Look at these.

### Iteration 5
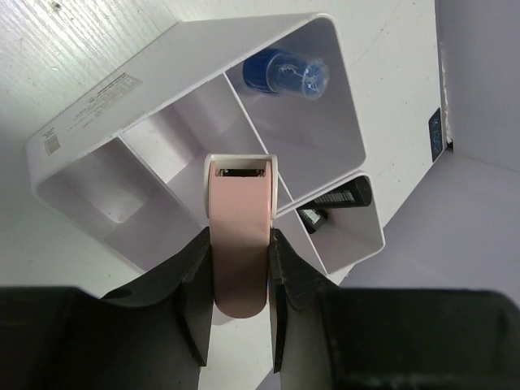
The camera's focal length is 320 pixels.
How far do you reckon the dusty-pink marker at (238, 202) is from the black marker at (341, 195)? around 114mm
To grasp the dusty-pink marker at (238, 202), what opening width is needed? around 22mm

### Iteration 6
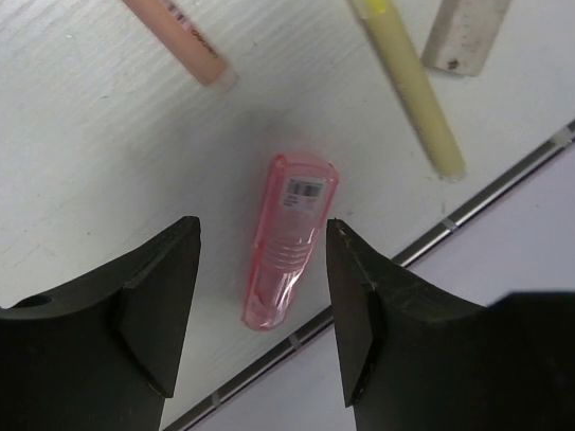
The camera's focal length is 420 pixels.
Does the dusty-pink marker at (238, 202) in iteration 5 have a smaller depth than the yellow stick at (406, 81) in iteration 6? yes
